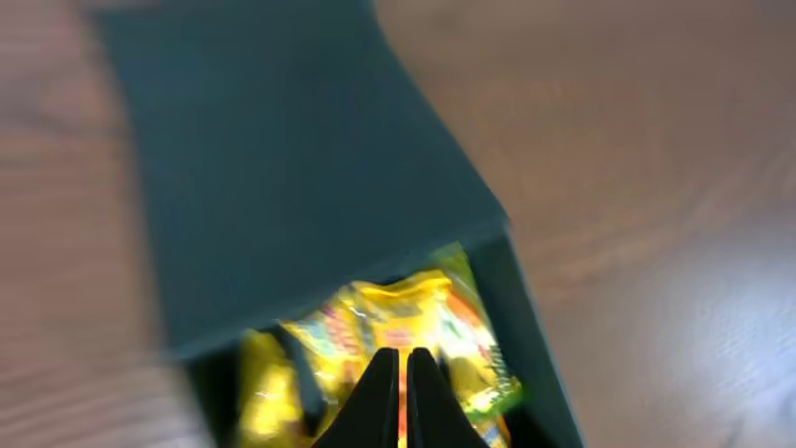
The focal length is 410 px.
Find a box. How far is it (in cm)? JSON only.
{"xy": [314, 184], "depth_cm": 25.9}
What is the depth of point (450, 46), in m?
0.352
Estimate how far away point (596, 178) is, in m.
0.373
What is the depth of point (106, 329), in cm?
26.5
